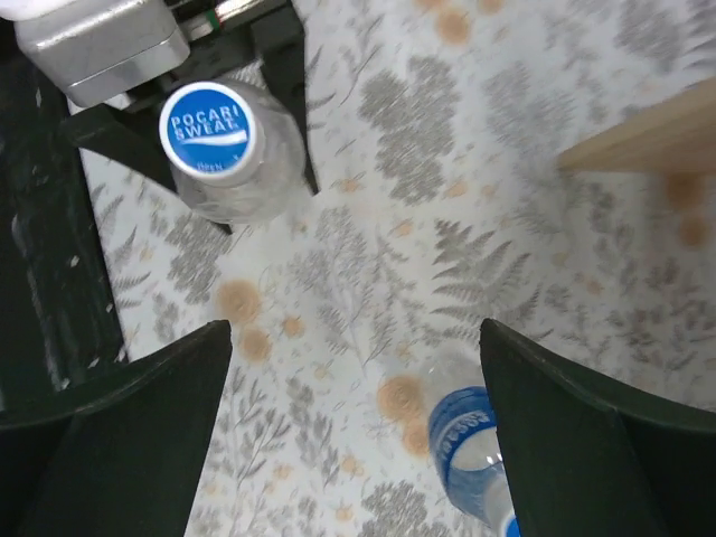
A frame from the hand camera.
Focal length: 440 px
[request] Work out how far the blue-topped cap at x=207, y=123 is from the camera's viewpoint. I need it in cm.
[reply] About 13cm.
[request] Tell me the width of the blue-topped cap at x=207, y=123 in the real world. I need it in cm.
[reply] About 3cm.
